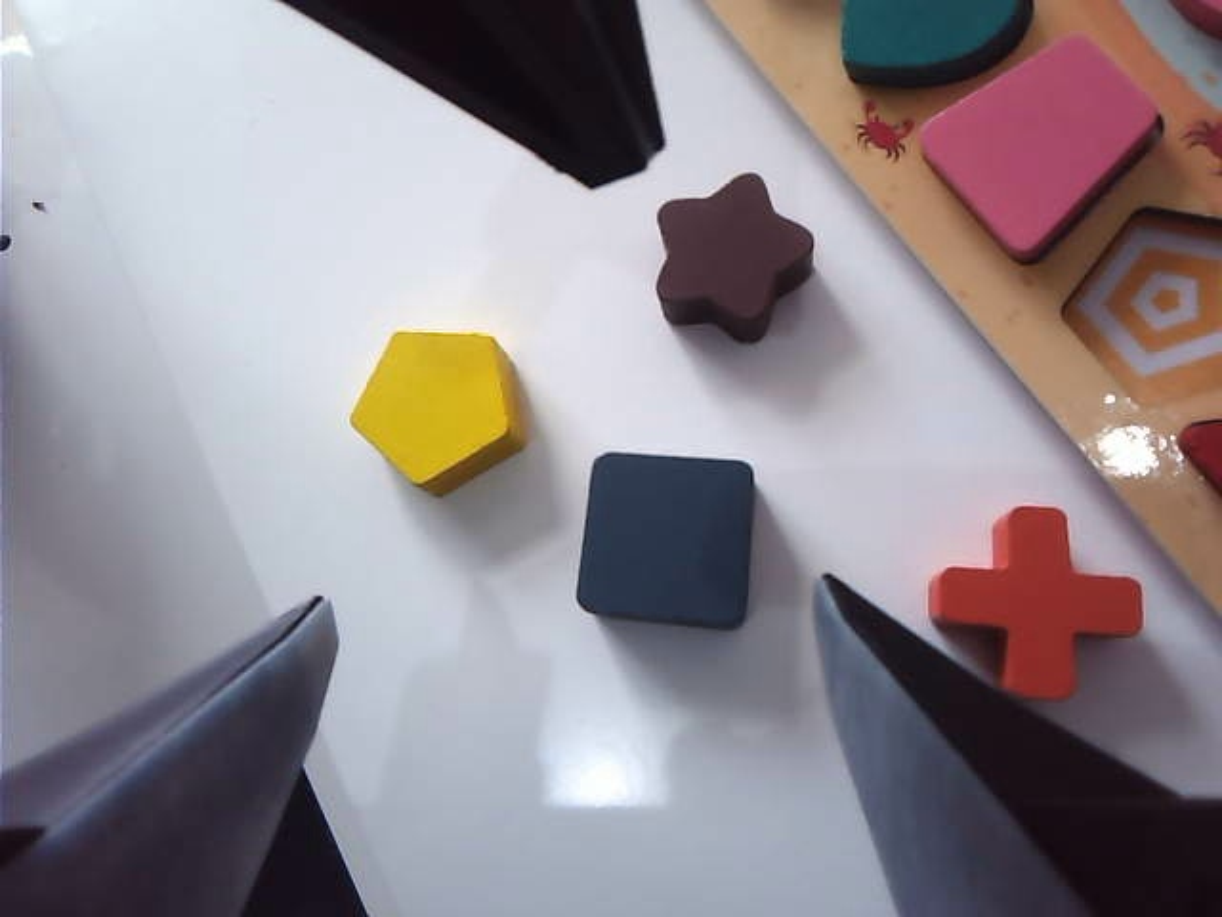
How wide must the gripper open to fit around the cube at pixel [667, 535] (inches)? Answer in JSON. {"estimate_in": 1.3}
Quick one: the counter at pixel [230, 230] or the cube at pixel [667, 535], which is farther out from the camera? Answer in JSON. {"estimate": "counter"}
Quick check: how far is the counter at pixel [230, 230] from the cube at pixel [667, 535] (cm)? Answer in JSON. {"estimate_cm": 14.0}
